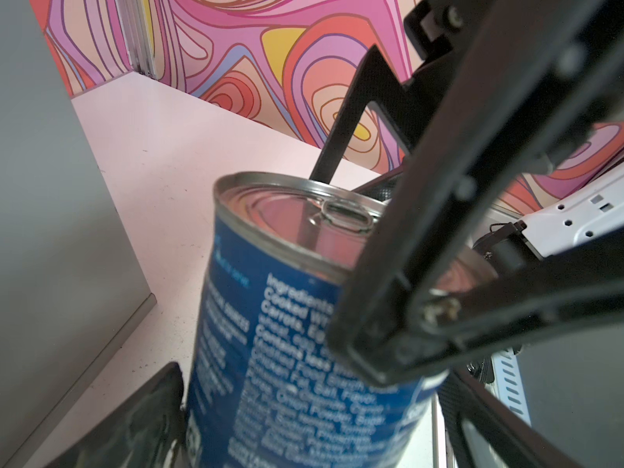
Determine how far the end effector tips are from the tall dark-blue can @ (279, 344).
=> 5.0 cm
